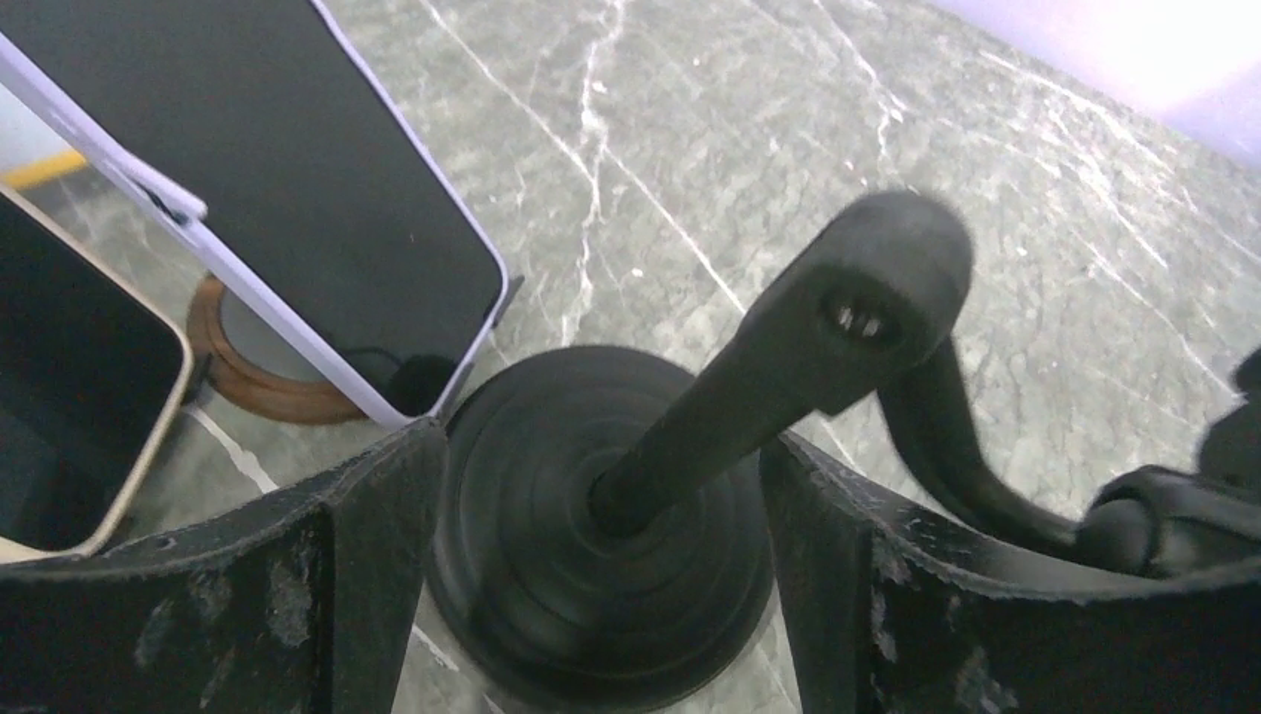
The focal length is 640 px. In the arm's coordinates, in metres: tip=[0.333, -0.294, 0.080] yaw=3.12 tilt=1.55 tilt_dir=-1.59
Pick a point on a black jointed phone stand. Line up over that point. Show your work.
Black jointed phone stand: pixel (601, 573)
Going straight down, the gripper lands at: (575, 530)
Error right in the picture ≈ 0.008 m
Error up in the picture ≈ -0.012 m
Picture right, in the arm's axes = (cos(yaw), sin(yaw)) = (cos(3.12), sin(3.12)) = (-1.000, 0.022)
Picture up, in the arm's axes = (-sin(yaw), cos(yaw)) = (-0.022, -1.000)
Move = error right × picture right + error up × picture up = 0.008 × (-1.000, 0.022) + (-0.012) × (-0.022, -1.000) = (-0.008, 0.012) m
New position = tip + move = (0.333, -0.294) + (-0.008, 0.012) = (0.325, -0.282) m
Distance to move = √((-0.008)² + 0.012²) = 0.014 m
Lined up before the move (within 0.02 m)? 0.014 < 0.02, so yes
